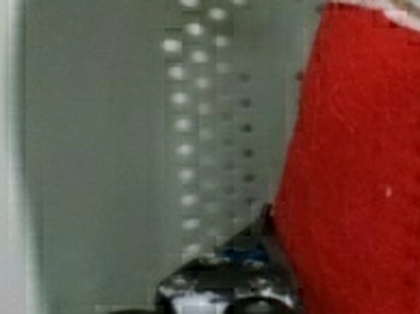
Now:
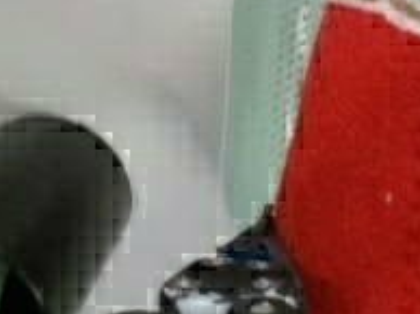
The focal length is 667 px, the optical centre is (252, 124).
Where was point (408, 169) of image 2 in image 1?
moved
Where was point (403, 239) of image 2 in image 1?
moved
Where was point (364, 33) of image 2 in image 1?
moved
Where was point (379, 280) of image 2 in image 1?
moved
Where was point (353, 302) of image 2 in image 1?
moved
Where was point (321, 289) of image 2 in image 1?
moved
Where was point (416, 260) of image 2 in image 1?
moved
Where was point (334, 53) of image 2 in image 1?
moved
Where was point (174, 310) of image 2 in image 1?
on the gripper
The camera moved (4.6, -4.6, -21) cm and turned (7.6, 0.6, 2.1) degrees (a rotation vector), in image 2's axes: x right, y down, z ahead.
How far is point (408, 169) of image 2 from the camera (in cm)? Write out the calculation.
Match in image 1: it moved, so can't triangulate
Estimated depth ≈ 14.6 cm
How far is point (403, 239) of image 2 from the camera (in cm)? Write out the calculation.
Match in image 1: it moved, so can't triangulate
Estimated depth ≈ 14.4 cm
